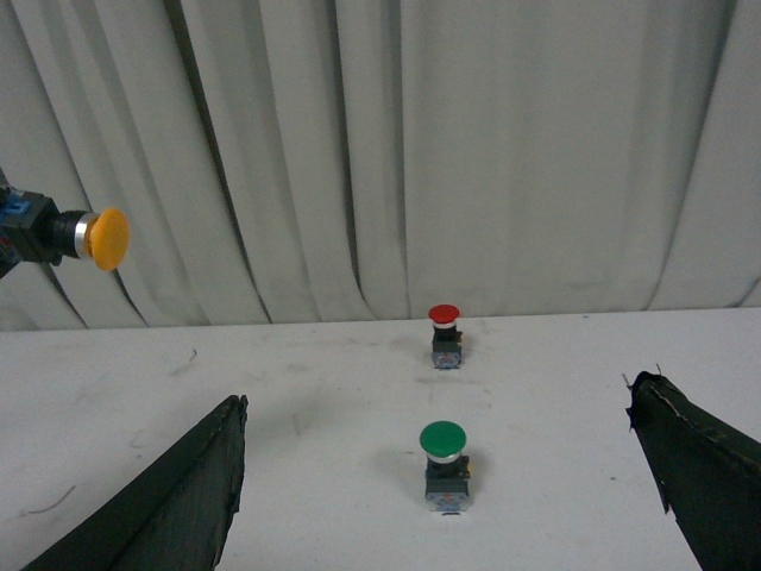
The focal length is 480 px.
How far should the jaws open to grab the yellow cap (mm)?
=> 31
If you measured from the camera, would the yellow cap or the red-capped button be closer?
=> yellow cap
